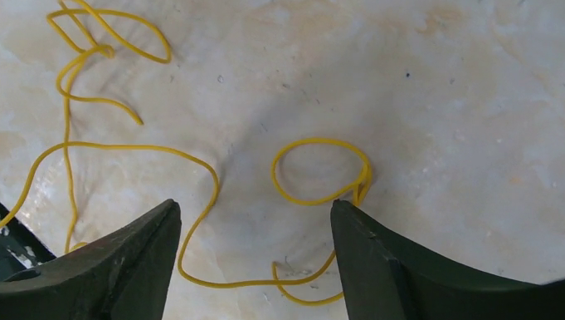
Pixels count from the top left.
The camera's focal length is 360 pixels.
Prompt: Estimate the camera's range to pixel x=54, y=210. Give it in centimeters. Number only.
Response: 18.2

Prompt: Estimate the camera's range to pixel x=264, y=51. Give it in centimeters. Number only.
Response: 14.8

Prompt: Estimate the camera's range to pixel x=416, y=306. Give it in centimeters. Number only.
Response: 7.0

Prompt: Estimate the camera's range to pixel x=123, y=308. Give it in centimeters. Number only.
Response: 8.5

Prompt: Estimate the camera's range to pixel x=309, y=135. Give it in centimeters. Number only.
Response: 15.3

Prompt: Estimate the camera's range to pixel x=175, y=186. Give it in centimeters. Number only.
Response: 16.8

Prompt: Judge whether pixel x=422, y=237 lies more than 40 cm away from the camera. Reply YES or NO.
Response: NO.

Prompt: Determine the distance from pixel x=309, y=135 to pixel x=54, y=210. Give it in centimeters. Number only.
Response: 13.9

